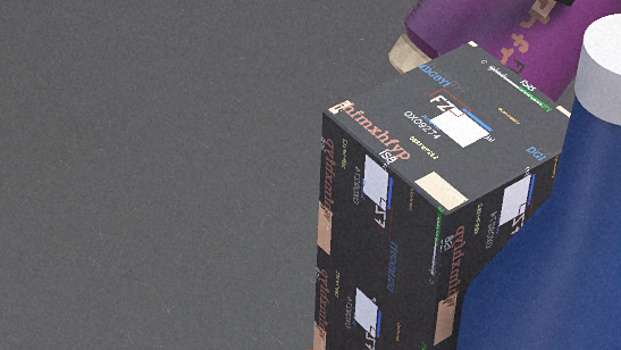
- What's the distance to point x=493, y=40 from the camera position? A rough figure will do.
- Approx. 670 mm
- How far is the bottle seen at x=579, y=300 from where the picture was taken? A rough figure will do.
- Approx. 442 mm
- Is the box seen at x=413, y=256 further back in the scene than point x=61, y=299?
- No
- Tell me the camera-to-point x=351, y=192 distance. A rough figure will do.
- Approx. 523 mm
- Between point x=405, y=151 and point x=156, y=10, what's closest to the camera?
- Point x=405, y=151
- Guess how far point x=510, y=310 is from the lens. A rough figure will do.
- Approx. 458 mm
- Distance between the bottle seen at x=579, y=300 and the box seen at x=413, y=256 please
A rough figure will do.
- Approx. 79 mm
